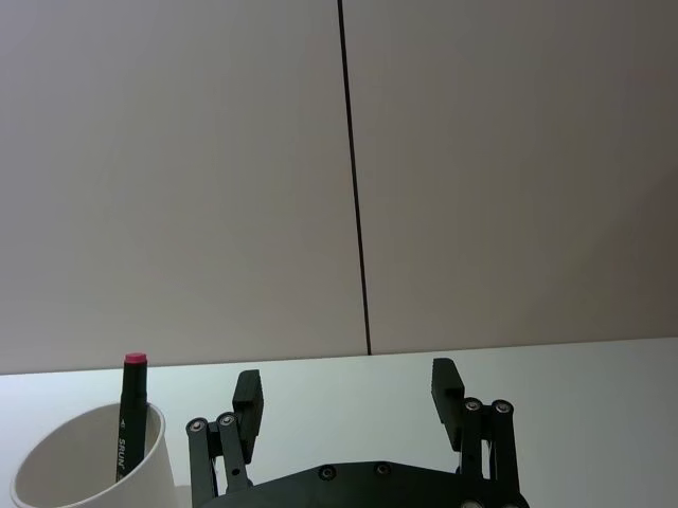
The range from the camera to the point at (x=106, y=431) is 309 millimetres.
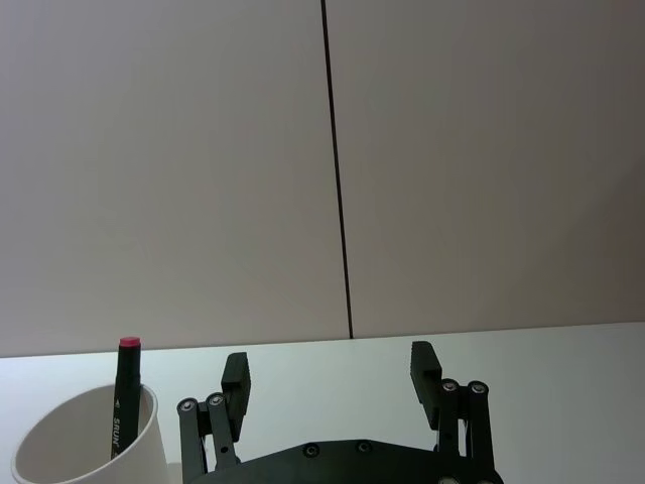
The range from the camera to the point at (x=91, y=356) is 534 millimetres.
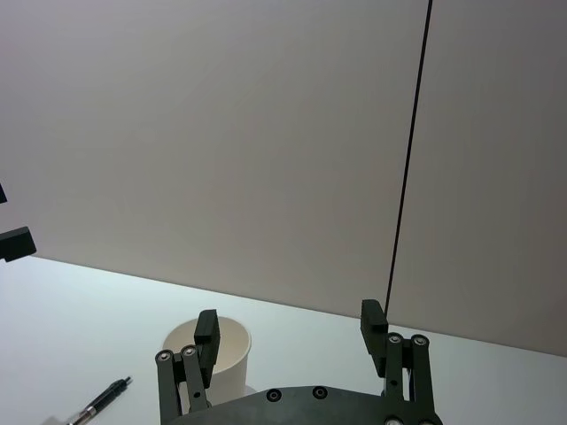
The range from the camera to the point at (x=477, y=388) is 439 millimetres.
